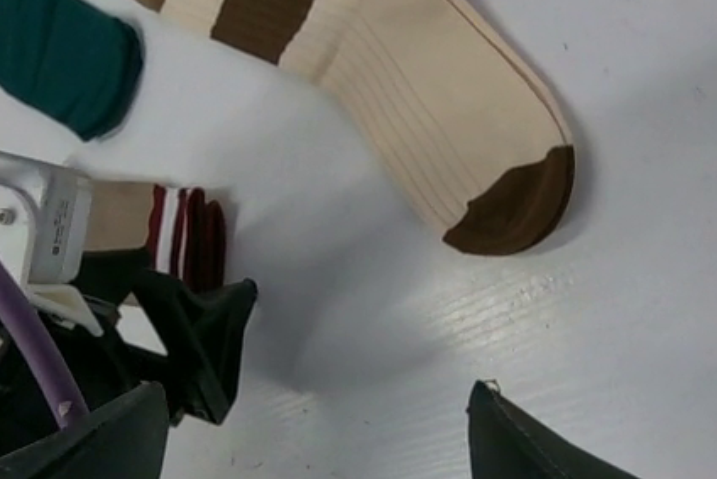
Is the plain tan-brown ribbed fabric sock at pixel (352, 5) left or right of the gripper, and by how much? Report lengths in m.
Looks like 0.01m to the right.

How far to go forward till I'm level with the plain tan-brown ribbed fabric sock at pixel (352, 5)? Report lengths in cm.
Looks like 26cm.

